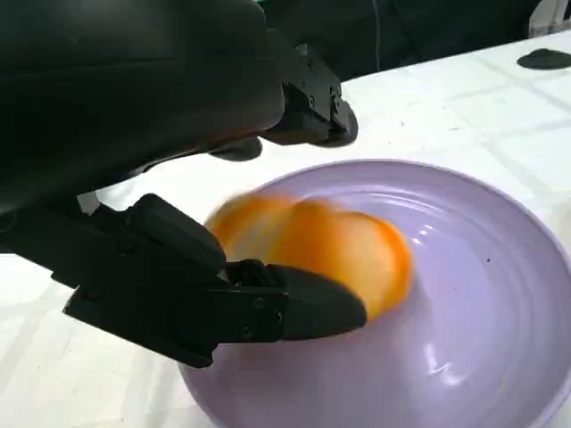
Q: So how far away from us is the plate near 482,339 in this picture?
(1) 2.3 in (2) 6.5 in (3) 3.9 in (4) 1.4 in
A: (2) 6.5 in
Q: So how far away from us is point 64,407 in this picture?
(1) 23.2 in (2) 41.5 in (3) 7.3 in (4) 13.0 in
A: (3) 7.3 in
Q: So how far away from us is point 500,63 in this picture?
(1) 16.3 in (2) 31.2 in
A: (1) 16.3 in
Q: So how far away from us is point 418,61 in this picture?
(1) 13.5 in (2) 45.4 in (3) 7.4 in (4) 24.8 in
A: (4) 24.8 in
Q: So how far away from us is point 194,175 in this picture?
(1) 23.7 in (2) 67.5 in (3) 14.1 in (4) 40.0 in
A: (3) 14.1 in
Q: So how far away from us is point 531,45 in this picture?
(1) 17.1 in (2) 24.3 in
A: (1) 17.1 in
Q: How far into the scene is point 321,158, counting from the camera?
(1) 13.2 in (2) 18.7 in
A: (1) 13.2 in
